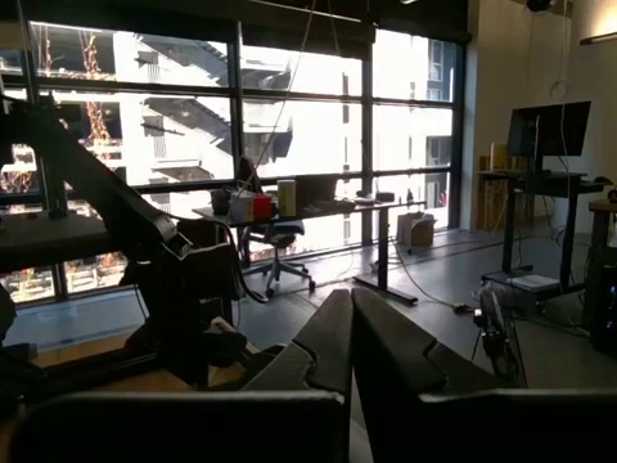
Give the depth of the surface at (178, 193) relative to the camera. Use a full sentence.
The distance between the lens and the surface at (178, 193) is 3.66 m.

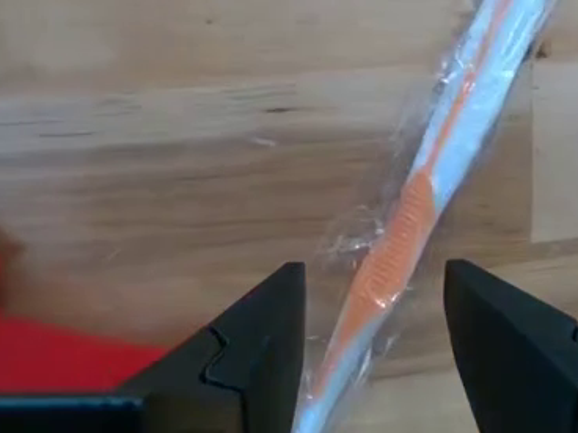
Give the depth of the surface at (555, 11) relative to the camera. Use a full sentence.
The distance between the lens and the surface at (555, 11) is 0.11 m.

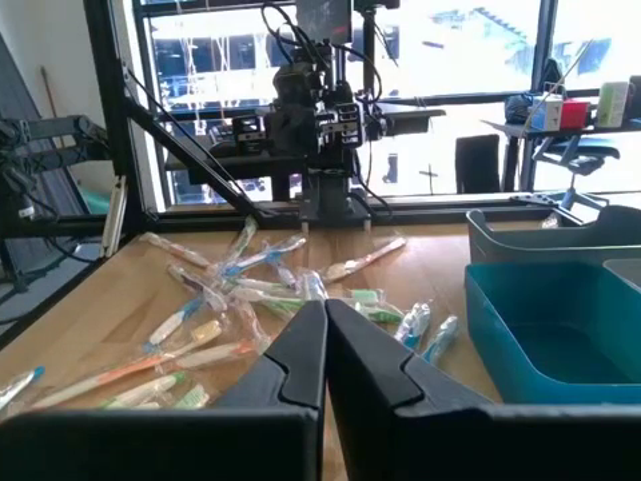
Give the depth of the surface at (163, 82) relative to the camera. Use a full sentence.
The distance between the lens and the surface at (163, 82) is 3.51 m.

